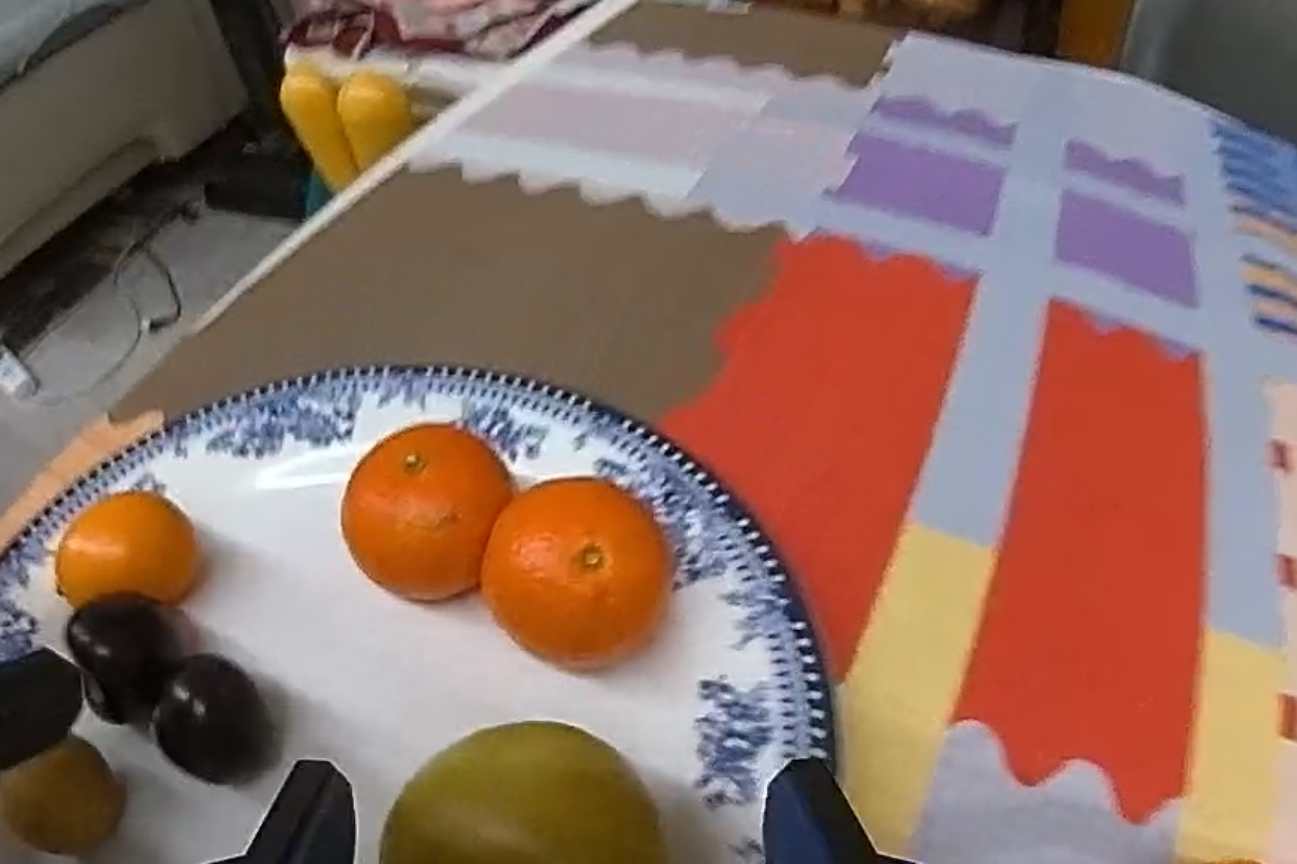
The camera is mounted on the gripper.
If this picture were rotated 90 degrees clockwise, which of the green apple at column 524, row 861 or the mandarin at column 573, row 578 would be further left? the green apple
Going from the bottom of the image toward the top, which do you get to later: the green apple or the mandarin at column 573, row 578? the mandarin
